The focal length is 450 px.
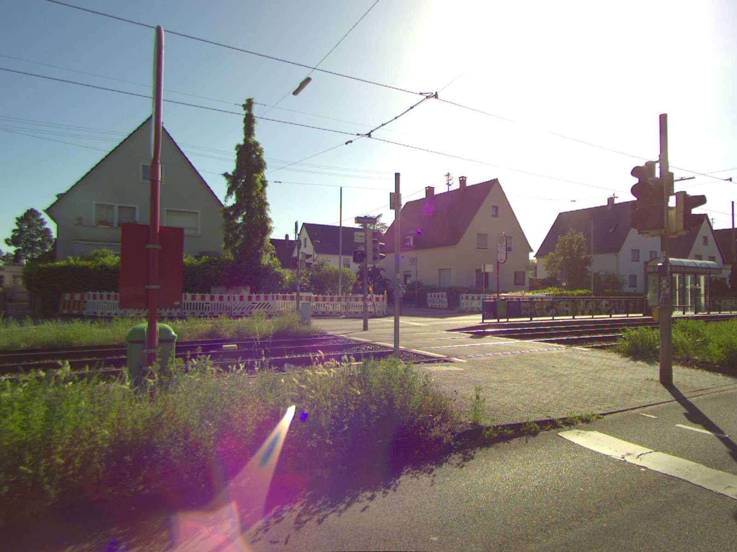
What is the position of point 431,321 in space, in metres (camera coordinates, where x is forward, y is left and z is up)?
(17.25, -2.43, -1.66)

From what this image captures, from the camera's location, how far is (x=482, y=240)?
4012 centimetres

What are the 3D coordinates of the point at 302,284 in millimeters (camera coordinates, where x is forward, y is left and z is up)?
(25290, 3624, -444)

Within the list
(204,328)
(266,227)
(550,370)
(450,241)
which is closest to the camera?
(550,370)

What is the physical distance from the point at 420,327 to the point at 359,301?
9442 mm

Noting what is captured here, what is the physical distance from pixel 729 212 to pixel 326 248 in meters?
48.6

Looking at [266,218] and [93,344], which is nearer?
[93,344]

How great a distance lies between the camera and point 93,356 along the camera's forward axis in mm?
8598

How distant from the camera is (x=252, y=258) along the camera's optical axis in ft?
77.2

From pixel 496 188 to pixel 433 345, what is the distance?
34139 millimetres

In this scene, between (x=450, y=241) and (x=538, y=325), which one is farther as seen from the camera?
(x=450, y=241)

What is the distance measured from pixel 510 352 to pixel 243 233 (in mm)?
17527

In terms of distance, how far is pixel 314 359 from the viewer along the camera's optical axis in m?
8.87

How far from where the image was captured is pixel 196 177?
93.2 ft

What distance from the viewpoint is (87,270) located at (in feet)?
66.1

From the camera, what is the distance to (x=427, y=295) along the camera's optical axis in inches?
1295

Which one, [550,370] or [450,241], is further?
[450,241]

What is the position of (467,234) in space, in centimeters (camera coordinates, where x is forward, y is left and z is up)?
(3896, -862, 347)

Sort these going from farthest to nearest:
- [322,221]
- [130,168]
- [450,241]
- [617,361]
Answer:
[322,221] > [450,241] > [130,168] > [617,361]

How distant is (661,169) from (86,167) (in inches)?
1086

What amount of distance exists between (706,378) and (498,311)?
11296 mm

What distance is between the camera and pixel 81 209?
2555cm

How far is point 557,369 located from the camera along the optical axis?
24.3ft
